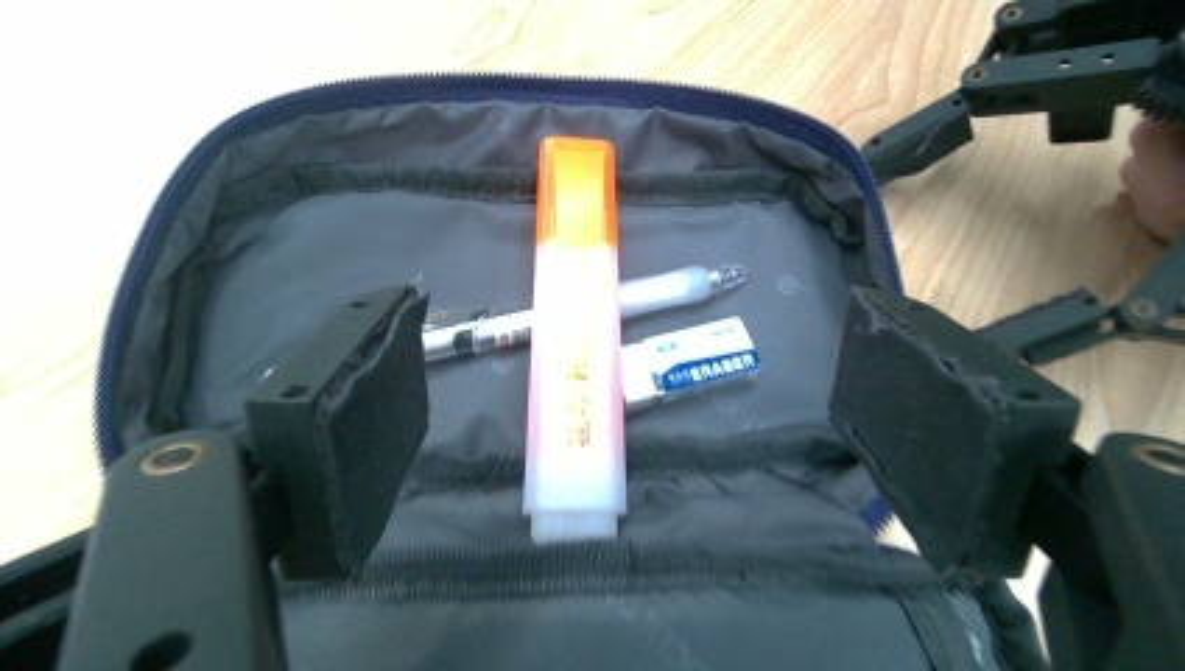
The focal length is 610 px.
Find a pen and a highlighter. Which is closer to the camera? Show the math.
Pen: at (688, 286), depth ≈ 19.0 cm
Highlighter: at (574, 482), depth ≈ 15.0 cm
Depths: 15.0 < 19.0
Closer to the camera: highlighter
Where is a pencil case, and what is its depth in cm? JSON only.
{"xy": [350, 191], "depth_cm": 19.3}
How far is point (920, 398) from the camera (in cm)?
8.3
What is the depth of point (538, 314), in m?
0.172
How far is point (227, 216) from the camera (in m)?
0.182
